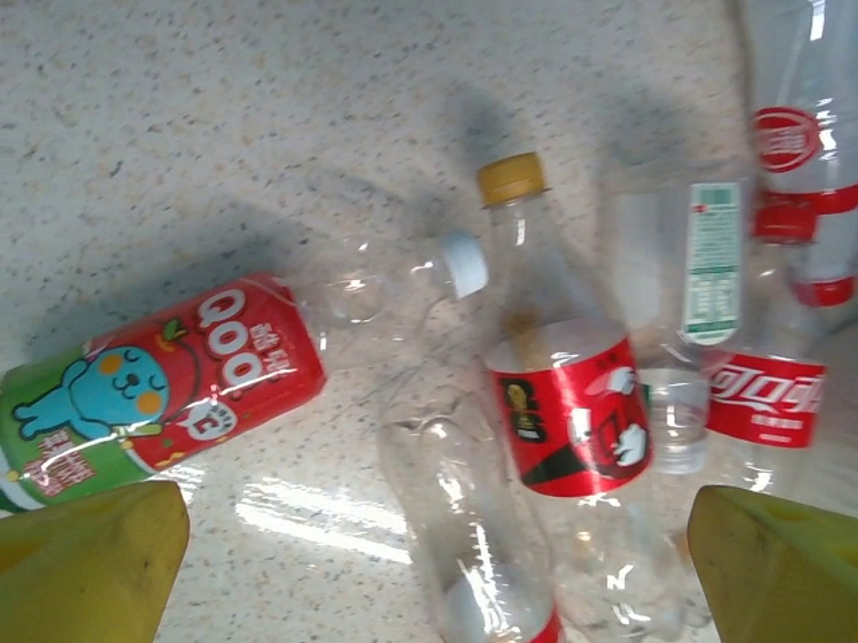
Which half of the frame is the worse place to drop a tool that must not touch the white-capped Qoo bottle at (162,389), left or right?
left
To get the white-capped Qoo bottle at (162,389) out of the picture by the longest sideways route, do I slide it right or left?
right
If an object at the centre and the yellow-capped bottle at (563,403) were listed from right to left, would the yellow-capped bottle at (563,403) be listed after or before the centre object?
before
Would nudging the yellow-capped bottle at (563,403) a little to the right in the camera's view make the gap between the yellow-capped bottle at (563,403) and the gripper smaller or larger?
larger
